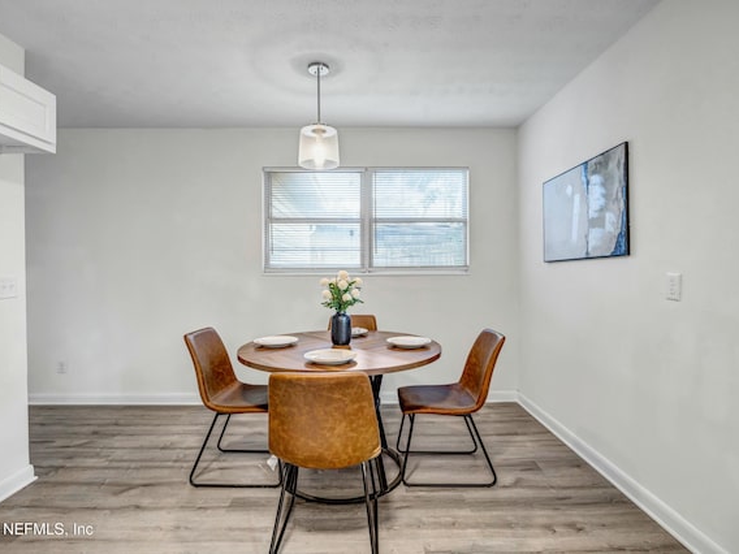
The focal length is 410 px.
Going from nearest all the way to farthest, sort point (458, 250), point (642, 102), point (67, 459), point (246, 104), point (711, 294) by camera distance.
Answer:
point (711, 294) → point (642, 102) → point (67, 459) → point (246, 104) → point (458, 250)

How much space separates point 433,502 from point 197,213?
305cm

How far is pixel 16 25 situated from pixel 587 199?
11.0 feet

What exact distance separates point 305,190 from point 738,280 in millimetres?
3150

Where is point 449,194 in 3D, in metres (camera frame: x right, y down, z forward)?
(0.76, -0.78, 3.89)

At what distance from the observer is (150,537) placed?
187cm

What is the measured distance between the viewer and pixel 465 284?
12.5 ft

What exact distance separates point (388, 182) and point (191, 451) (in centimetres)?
271

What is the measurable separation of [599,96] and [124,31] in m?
2.75

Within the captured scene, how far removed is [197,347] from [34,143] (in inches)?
52.8

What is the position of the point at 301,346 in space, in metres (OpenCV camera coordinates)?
(-0.40, 0.41, 2.40)

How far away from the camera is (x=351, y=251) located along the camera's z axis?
3.86 meters

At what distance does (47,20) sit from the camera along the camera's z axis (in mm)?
2125

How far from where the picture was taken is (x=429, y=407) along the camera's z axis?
2230 mm

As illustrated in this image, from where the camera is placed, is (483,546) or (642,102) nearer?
(483,546)

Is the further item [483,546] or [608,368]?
[608,368]

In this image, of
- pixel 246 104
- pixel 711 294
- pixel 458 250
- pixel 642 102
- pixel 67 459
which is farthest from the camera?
pixel 458 250

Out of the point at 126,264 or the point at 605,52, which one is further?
the point at 126,264

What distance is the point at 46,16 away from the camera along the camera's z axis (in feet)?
6.87

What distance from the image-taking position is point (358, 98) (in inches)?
122

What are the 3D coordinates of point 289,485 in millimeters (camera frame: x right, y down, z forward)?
(-405, 1056, 2081)

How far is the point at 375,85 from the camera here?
9.43 ft

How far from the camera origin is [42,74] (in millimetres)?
2706
